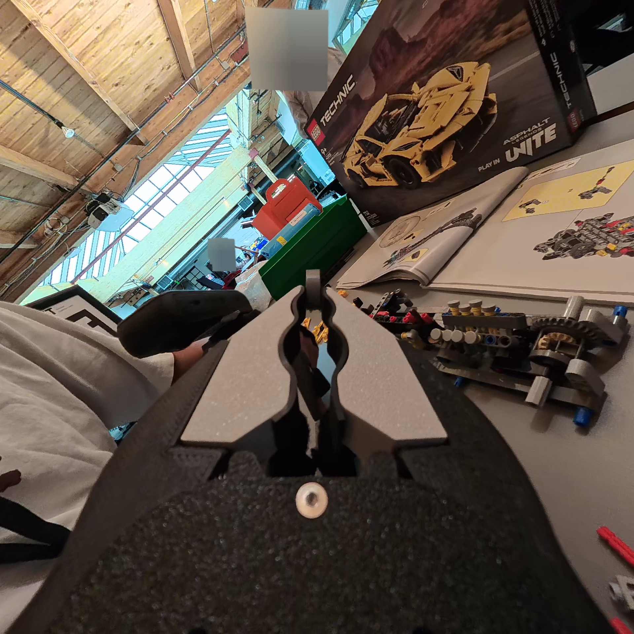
1. Give an estimate of the distance between the part-built grey chassis at [508, 343] and the set box at [429, 113].
(1) 14.8 inches (2) 46.8 inches (3) 26.3 inches
(1)
2. How far from the camera would you say the red axle at [614, 545] is?
(1) 3.8 inches (2) 1.7 inches
(1)
3. Which sits in front relative to the camera, the part-built grey chassis at [508, 343] or the set box at [429, 113]?
(1) the set box (2) the part-built grey chassis
(2)
4. Depth of the point at [396, 299] from the viewer?
(1) 11.4 inches (2) 22.6 inches
(1)
5. What's the distance to the point at [554, 155] from the camera position?
(1) 6.1 inches (2) 52.6 inches (3) 25.7 inches (4) 12.6 inches
(4)
6. 4 inches: is the point at [5, 531] farther than that from the camera?
(1) Yes (2) No
(1)
7. What's the depth to the point at [337, 239]?
(1) 11.7 inches (2) 54.2 inches (3) 5.4 inches (4) 25.1 inches
(4)
8. How far is the point at [403, 262] from where the picture was taken?
(1) 7.9 inches (2) 21.1 inches (3) 12.9 inches
(3)
